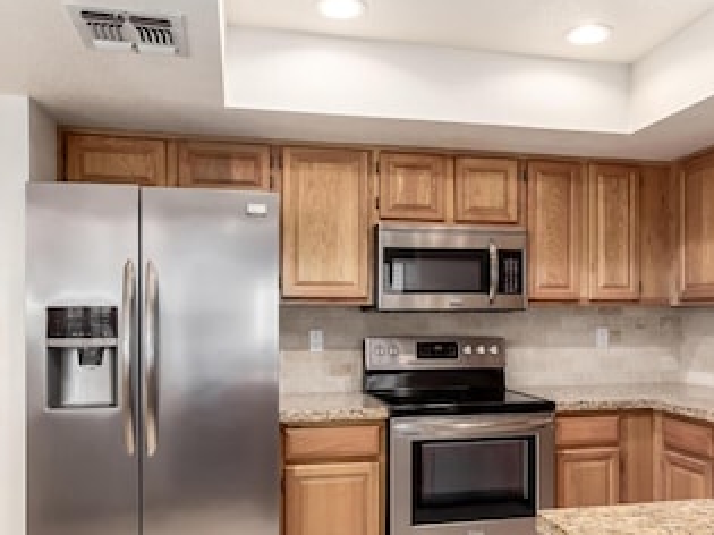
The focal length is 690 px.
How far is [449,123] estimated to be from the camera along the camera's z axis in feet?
9.84

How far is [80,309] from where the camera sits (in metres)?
2.60

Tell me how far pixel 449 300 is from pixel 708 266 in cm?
130

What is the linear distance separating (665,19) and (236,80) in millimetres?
1694

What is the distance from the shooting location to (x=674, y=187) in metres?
3.60

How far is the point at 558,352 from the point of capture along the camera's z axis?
3.75 m

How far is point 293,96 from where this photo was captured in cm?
285

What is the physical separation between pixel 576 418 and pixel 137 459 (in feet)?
6.29

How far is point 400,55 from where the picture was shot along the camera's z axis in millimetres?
2995

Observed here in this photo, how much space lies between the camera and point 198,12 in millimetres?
2012

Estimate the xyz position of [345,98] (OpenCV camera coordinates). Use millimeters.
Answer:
(-37, -683, 2901)

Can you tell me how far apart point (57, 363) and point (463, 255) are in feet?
5.98

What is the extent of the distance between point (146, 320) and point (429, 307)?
1302mm

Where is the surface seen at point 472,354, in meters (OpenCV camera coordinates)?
(0.62, 0.47, 3.58)

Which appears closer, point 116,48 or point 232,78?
point 116,48

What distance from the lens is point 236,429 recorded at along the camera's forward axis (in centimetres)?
265

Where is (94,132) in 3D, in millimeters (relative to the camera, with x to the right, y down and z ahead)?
(-1138, -576, 3146)

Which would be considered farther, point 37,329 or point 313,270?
point 313,270

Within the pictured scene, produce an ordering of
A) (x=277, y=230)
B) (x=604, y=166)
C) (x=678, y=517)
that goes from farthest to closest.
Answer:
(x=604, y=166) > (x=277, y=230) > (x=678, y=517)

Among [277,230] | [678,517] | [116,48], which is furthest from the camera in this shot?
[277,230]

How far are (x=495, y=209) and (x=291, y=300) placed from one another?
1105mm

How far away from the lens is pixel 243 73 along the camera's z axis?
2.84 m
